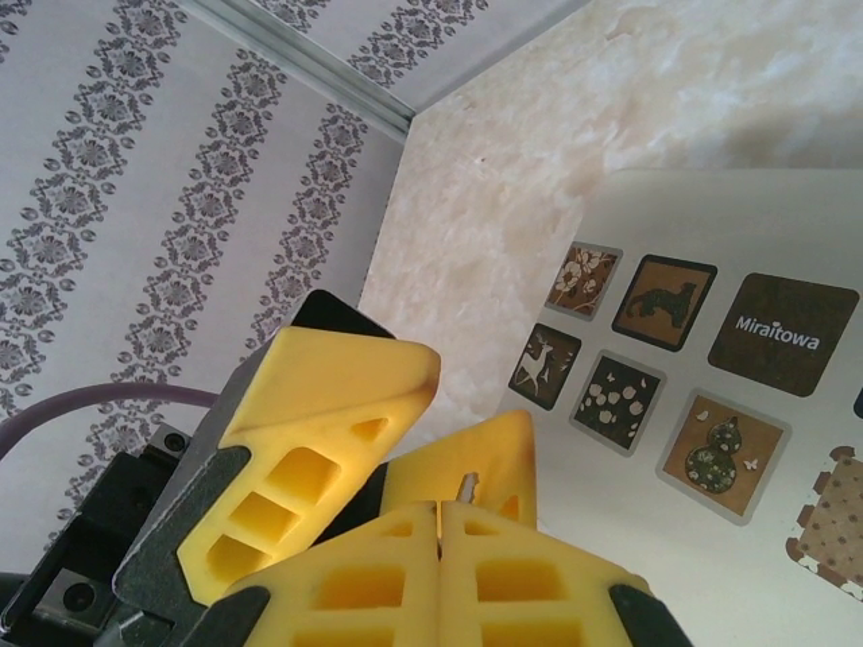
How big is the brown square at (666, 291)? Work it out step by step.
Physical size ~ 3.9 cm
Opposite edges: (645, 341), (681, 260)
Size in pixels = sqrt((681 - 645)**2 + (341 - 260)**2) = 89 px
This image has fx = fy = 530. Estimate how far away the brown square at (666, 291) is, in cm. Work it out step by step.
Distance from the camera = focal length * physical size / size in pixels = 530 * 3.9 / 89 = 23.2 cm
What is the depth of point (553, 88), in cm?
50.0
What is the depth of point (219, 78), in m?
0.68
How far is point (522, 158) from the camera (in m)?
0.50
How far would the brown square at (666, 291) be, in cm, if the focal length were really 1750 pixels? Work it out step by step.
Distance from the camera = focal length * physical size / size in pixels = 1750 * 3.9 / 89 = 76.7 cm
